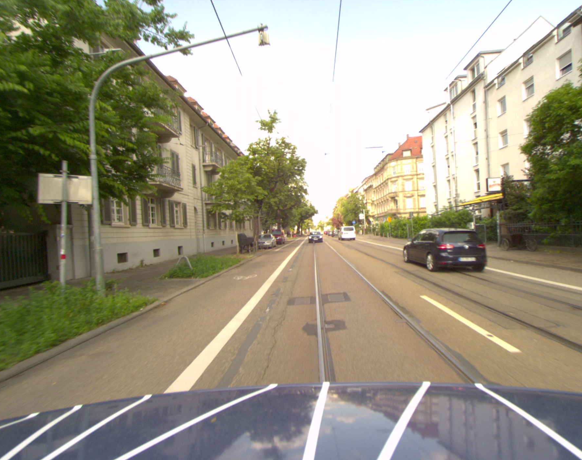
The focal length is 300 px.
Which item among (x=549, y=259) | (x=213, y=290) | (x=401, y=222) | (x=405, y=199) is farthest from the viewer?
(x=405, y=199)

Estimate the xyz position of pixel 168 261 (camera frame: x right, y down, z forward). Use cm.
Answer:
(-724, 191, 1906)

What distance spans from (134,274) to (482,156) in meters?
30.1

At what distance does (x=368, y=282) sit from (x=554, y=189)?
28.3 ft

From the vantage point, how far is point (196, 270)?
1250cm

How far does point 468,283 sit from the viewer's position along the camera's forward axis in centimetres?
792

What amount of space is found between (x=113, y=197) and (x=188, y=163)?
13.2m

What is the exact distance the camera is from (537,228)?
14684mm

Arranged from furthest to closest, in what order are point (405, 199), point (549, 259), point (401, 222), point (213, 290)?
point (405, 199), point (401, 222), point (549, 259), point (213, 290)

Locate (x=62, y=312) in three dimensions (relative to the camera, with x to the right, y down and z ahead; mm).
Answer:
(-4318, 1583, 6281)

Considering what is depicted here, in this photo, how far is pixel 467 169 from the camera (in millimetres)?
29887

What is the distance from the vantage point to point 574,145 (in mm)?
9437

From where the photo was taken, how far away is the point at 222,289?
9.73m

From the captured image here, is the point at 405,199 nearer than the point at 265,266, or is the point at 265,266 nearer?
the point at 265,266

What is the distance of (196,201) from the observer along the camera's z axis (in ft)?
81.3

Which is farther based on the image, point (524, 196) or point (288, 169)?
point (288, 169)

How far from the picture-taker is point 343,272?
38.8 feet

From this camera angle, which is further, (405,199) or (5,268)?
(405,199)

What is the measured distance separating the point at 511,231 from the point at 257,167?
19064 millimetres

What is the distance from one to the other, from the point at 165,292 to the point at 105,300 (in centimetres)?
243

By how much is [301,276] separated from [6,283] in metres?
10.8

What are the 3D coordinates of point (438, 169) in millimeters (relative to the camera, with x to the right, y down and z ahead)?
(19623, -8006, 37007)

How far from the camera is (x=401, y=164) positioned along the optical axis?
5948 centimetres
